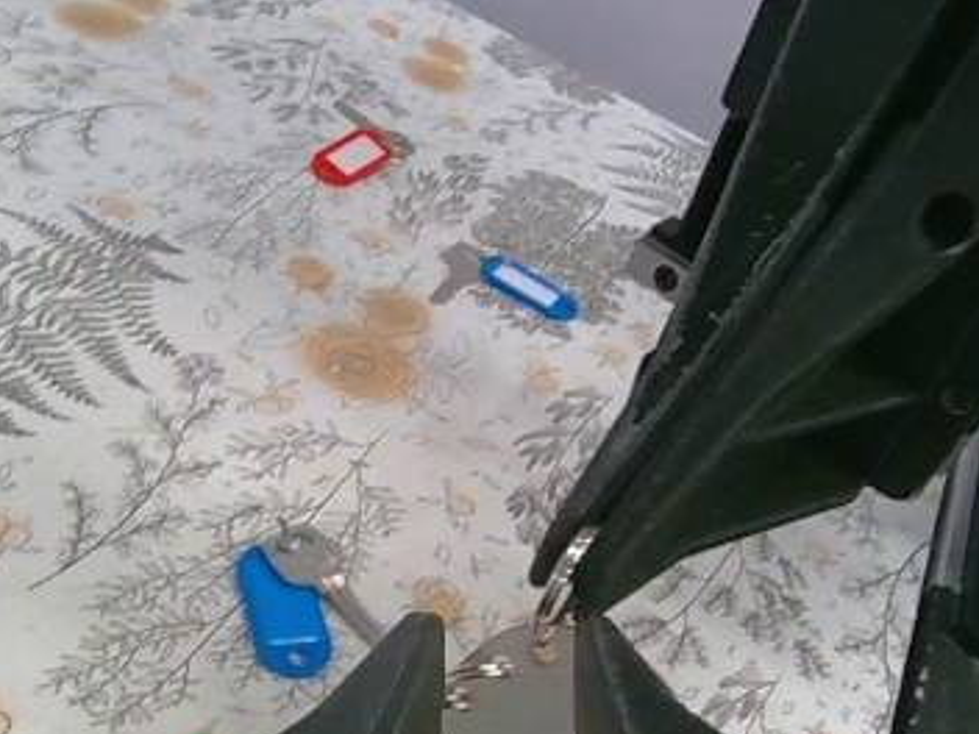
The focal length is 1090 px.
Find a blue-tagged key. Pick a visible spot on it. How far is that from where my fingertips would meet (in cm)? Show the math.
Where the fingertips would meet: pixel (501, 636), depth ≈ 14.9 cm
Blue-tagged key: pixel (290, 638), depth ≈ 30.9 cm
Forward = object depth - fingertip depth = 30.9 - 14.9 = 16.0 cm
Right of the fingertips ≈ -6.4 cm
Down from the fingertips ≈ 2.1 cm
Straight-line distance = √(forward² + right² + down²) = √(16.0² + (-6.4)² + 2.1²) = 17.4 cm
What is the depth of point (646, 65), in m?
0.72
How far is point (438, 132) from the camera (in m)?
0.57
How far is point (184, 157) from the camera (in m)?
0.47
